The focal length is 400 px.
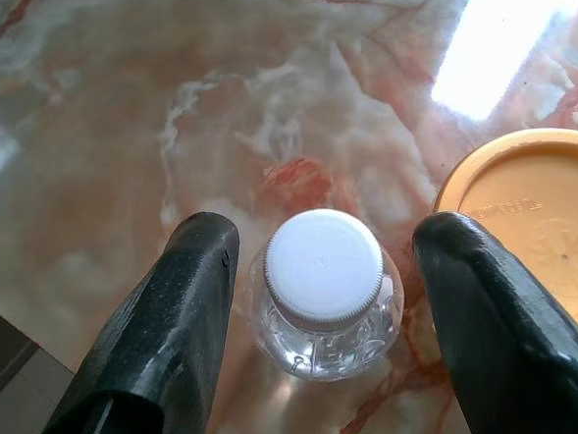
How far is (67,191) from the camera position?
0.255 metres

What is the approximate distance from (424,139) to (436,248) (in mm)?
178

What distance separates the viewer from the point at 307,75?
0.279 m

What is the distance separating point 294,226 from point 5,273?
0.222 m

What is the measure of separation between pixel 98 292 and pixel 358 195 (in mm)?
160

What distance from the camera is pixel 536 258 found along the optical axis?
16.6 centimetres

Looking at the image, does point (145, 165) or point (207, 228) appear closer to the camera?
point (207, 228)

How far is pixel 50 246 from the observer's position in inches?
9.49

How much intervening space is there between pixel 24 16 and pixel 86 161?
160 millimetres

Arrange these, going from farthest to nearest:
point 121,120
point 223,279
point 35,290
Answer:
point 121,120 → point 35,290 → point 223,279

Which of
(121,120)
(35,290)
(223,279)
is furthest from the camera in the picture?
(121,120)

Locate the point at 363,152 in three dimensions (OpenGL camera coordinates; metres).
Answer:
(0.047, 0.041, -0.251)

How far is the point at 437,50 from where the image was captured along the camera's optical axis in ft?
0.923

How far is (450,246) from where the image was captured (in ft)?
0.281

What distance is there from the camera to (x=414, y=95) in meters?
0.267

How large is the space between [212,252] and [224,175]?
17.0cm

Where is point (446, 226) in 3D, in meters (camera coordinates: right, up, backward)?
(0.037, -0.002, -0.093)

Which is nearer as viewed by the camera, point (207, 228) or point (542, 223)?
point (207, 228)

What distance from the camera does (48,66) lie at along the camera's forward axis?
0.300m

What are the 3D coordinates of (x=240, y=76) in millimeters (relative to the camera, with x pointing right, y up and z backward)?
(-34, 100, -282)

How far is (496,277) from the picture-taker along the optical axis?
6.7cm

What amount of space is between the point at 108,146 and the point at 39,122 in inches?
2.28

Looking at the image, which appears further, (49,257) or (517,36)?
(517,36)
